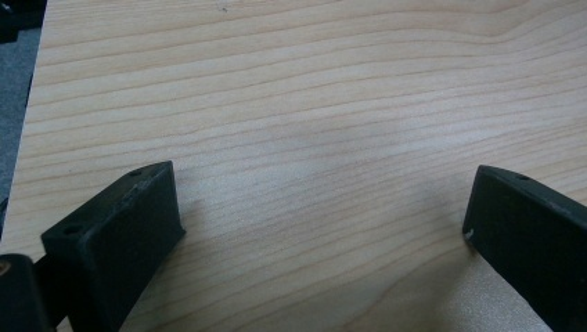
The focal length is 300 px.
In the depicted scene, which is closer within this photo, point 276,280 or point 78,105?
point 276,280

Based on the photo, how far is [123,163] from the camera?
108 mm

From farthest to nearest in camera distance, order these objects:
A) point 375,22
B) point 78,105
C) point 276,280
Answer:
point 375,22 > point 78,105 > point 276,280

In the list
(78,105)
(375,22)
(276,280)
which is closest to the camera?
(276,280)

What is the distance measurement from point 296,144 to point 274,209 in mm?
26

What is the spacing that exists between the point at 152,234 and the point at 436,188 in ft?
0.299

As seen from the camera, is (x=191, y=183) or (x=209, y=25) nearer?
(x=191, y=183)

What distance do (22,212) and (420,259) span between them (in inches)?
5.17

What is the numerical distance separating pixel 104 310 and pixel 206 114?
76 millimetres

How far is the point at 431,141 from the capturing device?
0.113 meters

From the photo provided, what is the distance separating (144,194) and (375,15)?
0.423ft

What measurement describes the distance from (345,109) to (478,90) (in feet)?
0.187

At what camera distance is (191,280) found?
0.092 m

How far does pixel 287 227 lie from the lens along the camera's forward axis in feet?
0.325

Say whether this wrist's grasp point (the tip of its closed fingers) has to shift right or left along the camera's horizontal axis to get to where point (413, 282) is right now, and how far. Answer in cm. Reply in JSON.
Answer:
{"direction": "right", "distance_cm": 2.7}

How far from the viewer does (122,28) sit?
0.446 ft

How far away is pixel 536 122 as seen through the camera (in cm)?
11.8

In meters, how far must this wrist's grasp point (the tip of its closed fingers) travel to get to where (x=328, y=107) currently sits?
0.032

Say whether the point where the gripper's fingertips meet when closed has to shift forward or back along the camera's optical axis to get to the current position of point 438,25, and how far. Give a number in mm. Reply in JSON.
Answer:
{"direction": "forward", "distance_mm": 26}

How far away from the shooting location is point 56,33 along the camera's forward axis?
0.437 feet

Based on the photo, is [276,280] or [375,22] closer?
[276,280]

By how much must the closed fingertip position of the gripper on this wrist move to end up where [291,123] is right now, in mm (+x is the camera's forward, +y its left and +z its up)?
(3, 10, 24)

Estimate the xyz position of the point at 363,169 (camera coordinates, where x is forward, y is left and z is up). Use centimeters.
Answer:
(10.8, -2.5, -0.1)

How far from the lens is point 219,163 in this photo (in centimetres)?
10.9

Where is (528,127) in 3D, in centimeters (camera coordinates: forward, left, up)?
(11.6, -9.1, 1.5)

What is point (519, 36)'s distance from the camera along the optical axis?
0.449 ft

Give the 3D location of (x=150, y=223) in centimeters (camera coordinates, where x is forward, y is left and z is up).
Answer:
(7.2, 3.5, -1.4)
